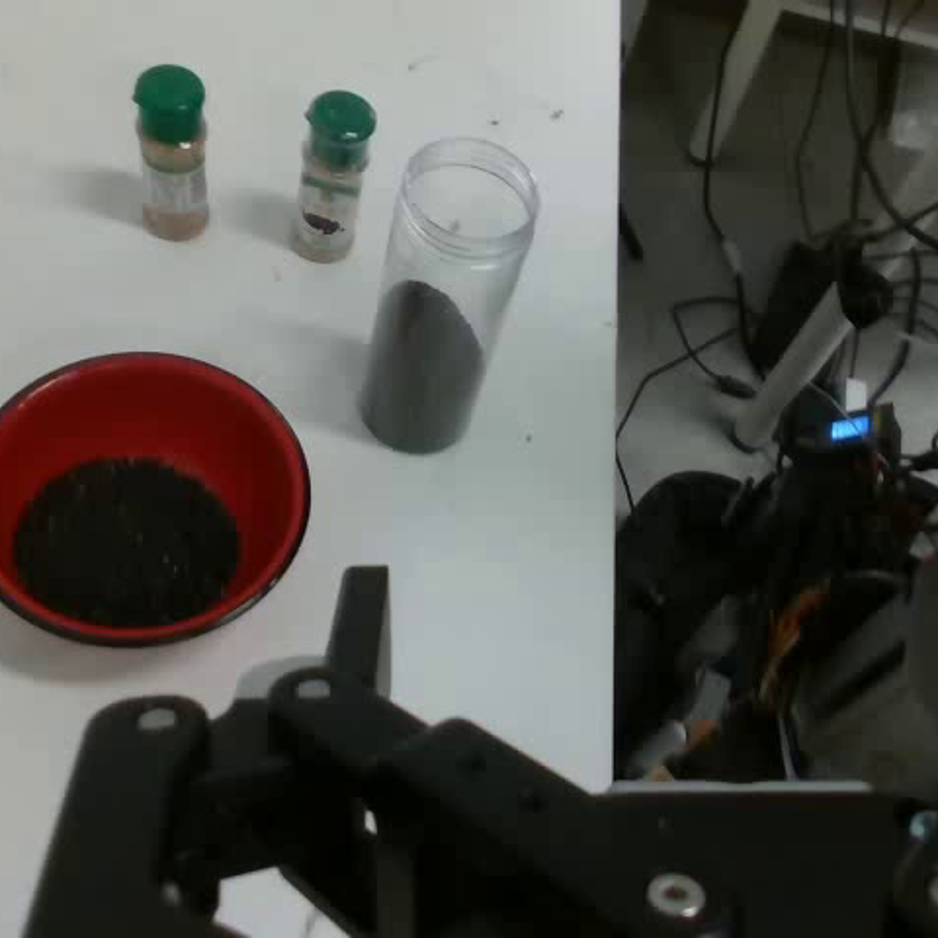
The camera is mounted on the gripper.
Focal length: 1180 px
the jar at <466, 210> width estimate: 6.0 cm
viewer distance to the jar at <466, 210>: 52.7 cm
